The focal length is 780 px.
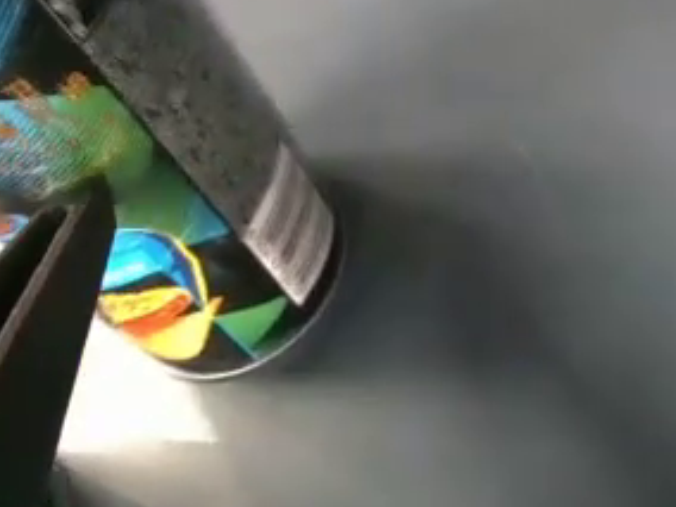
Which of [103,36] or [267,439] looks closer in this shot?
[103,36]

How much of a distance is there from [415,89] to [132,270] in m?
0.106

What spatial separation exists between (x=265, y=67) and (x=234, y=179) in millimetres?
100

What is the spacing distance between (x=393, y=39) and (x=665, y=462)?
5.48 inches

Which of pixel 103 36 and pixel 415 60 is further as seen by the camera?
pixel 415 60

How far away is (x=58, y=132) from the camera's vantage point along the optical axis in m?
0.118

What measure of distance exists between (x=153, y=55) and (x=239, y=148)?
0.031 metres

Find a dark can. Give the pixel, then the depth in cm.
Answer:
(127, 115), 12.4 cm

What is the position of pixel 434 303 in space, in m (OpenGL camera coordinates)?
(0.023, -0.012, -0.189)

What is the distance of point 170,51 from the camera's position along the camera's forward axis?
0.422 ft

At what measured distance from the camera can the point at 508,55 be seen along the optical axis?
0.217 metres

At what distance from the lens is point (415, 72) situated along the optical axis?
0.734ft

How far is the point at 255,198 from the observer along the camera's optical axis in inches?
6.30

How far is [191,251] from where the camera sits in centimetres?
15.3

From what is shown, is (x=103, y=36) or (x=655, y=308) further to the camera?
(x=655, y=308)

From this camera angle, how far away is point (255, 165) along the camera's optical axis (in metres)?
0.158

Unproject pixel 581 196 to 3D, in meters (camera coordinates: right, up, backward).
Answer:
(0.060, 0.014, -0.190)

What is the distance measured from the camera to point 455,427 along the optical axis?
17.3 centimetres
